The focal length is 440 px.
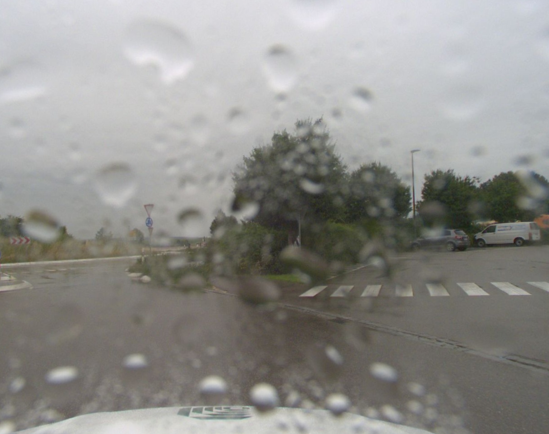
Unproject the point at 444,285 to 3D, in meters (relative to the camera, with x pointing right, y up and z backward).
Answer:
(4.48, -1.85, -12.70)

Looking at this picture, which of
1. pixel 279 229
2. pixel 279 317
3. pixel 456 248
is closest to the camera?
pixel 279 317

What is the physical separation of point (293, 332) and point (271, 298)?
4187 mm

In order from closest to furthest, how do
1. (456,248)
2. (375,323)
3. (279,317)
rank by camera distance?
(375,323) → (279,317) → (456,248)

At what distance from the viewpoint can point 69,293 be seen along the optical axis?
47.4 feet

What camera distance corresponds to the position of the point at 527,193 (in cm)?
4407

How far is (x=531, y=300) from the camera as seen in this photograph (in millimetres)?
9595

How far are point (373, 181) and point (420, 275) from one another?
22976 mm

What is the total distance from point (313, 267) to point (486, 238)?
1085 inches

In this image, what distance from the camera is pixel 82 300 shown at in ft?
40.6

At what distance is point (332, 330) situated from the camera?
7603mm

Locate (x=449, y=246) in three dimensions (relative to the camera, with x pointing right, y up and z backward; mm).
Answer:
(11883, -2098, -32968)

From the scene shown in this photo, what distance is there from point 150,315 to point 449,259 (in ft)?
54.1

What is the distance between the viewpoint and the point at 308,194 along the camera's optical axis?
1721cm

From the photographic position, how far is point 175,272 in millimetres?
17202

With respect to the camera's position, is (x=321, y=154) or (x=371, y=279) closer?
(x=371, y=279)

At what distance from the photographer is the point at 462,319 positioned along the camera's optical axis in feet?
26.5

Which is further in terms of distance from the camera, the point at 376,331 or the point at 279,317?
the point at 279,317

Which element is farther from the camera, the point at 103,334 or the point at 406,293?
the point at 406,293

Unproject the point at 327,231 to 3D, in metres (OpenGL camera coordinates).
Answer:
(2.43, -0.74, -22.15)

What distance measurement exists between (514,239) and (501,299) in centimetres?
3293

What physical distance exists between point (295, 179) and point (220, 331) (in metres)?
10.4

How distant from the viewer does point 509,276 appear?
14.0 metres
